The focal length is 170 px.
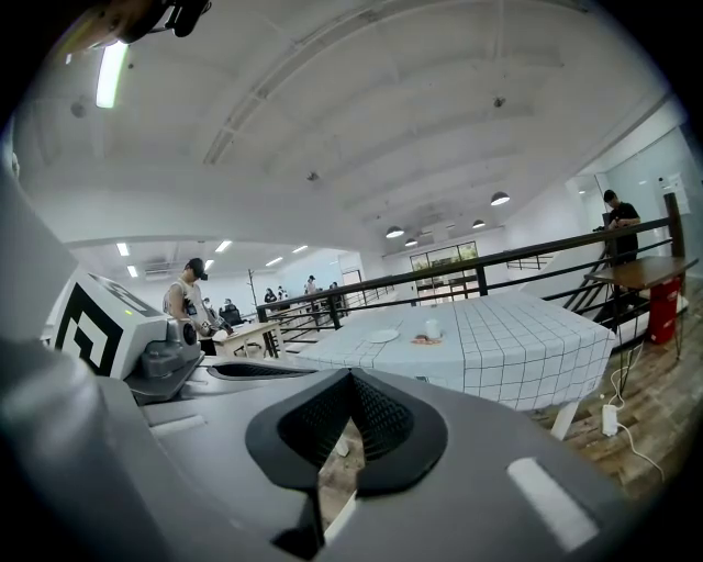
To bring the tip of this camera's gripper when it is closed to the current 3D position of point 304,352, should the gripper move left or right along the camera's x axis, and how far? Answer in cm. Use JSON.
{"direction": "left", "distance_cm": 21.9}

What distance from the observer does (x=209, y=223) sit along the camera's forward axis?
1.833 metres

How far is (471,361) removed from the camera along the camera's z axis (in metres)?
0.387

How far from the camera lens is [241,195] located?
2228 millimetres

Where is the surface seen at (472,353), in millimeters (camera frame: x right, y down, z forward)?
(359, 204, 407)

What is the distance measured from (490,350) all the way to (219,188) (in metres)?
3.329

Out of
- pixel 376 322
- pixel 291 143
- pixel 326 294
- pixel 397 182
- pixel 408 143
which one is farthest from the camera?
pixel 397 182

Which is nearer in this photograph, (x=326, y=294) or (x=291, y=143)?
(x=326, y=294)

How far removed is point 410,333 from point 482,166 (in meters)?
5.127

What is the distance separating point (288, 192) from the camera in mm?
3009

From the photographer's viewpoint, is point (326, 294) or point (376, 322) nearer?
point (376, 322)

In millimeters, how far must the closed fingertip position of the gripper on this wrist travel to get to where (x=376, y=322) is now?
968

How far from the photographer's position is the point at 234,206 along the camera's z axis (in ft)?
7.026

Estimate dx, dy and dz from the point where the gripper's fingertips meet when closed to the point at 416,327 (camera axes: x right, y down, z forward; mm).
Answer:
(325, 154, 658)

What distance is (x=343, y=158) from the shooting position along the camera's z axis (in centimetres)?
285.9

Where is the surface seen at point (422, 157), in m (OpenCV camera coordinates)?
(1.596, -2.883, 3.032)

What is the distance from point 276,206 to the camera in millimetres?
2784

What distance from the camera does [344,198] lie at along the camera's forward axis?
13.708 ft

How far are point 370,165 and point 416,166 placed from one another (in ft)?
3.808

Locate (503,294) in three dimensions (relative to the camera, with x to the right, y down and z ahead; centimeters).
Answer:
(97.1, 6.1, 84.1)

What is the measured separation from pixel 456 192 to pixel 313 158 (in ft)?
14.147

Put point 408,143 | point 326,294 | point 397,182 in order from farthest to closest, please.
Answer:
point 397,182
point 408,143
point 326,294

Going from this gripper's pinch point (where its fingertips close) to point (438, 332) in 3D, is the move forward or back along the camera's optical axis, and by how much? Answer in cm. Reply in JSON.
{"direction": "forward", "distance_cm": 47.4}

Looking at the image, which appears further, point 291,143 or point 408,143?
point 408,143

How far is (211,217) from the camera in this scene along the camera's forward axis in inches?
73.10

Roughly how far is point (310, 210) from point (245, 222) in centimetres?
157.3

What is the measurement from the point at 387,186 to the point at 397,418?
15.943 feet
